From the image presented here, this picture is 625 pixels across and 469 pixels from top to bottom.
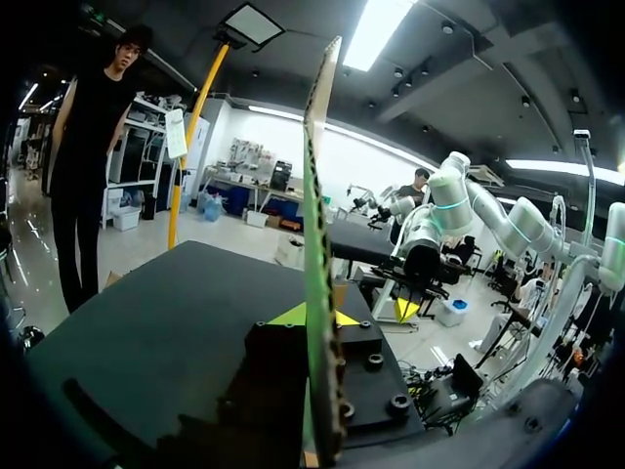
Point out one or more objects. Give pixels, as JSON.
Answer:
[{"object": "cardboard", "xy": [314, 195]}]

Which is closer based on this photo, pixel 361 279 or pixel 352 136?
pixel 361 279

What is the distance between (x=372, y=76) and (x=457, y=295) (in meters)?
4.296

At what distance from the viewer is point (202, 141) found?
12.026 feet

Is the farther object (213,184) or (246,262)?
(213,184)

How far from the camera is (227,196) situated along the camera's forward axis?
4171 mm

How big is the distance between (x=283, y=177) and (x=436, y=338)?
3.910 meters

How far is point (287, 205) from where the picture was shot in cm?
441.6

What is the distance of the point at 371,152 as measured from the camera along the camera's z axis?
4735 millimetres

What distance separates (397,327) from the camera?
1781 millimetres

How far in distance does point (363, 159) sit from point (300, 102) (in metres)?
2.042

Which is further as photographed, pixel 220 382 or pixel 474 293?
pixel 474 293

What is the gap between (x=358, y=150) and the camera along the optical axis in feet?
15.379

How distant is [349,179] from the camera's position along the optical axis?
15.602ft

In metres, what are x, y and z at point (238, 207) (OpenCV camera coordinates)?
(-1.624, -0.463, 4.214)

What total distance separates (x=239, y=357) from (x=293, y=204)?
4218 millimetres

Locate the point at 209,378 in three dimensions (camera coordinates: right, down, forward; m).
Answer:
(-0.162, 0.231, 0.225)

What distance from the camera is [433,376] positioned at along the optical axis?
3.398 feet
